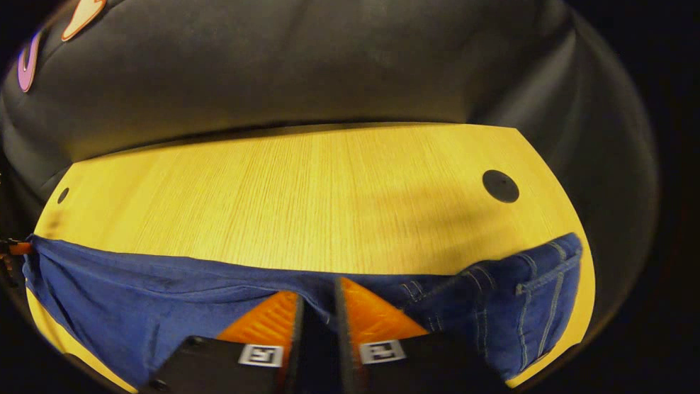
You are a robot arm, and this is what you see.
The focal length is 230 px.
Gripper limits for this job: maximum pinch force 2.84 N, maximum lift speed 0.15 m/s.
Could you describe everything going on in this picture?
A wide-angle camera looks past two orange-tipped gripper fingers at a light wooden table with a blue denim garment spread along its near side. The table has round dark discs near its left and right sides, and a dark, smooth surface rises behind it. Part of another orange-and-black device shows at the left edge, and some colourful shapes are at the top left.

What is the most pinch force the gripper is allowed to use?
The maximum pinch force is 2.84 N.

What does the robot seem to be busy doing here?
It seems to be handling a piece of blue clothing laid out on a table, perhaps to fold or straighten it.

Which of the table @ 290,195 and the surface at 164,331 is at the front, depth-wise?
The surface at 164,331 is closest.

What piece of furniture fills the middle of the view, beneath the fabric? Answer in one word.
Table

